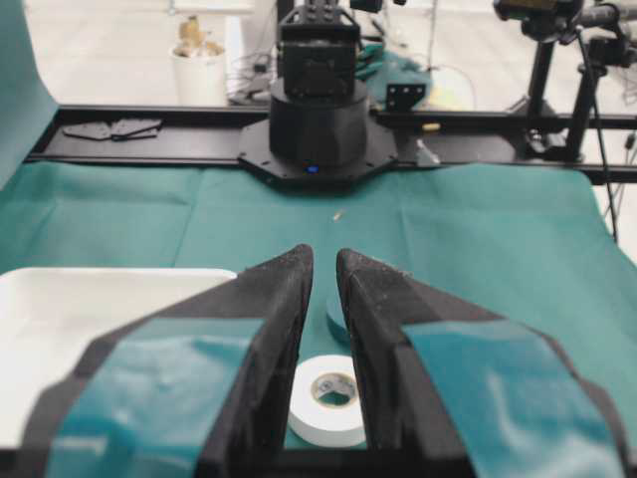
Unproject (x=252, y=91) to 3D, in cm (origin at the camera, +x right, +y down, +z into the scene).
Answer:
(-22.0, -55.5, 245.6)

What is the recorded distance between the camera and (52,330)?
1.804 ft

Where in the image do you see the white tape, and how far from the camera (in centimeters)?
[320,423], 45.0 centimeters

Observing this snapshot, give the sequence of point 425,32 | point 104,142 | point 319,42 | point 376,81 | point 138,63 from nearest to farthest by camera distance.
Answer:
point 319,42, point 104,142, point 376,81, point 138,63, point 425,32

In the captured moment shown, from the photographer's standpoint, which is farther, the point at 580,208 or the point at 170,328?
the point at 580,208

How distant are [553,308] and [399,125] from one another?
1.381 ft

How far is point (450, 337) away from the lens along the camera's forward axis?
0.297 ft

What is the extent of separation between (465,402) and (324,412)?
0.395 m

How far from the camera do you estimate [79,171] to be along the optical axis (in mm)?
786

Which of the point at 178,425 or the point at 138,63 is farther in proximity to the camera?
the point at 138,63

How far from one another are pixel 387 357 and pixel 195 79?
7.587 feet

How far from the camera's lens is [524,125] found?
92.8 centimetres

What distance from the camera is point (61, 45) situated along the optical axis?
12.050ft

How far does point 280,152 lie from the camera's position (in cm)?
78.6

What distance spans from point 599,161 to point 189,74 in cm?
172.4

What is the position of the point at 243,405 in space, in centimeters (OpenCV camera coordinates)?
(-0.9, 2.4, 9.0)

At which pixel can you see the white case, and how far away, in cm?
[60,330], 55.0 cm

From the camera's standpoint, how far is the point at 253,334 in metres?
0.100

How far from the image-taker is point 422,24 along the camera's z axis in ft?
12.757
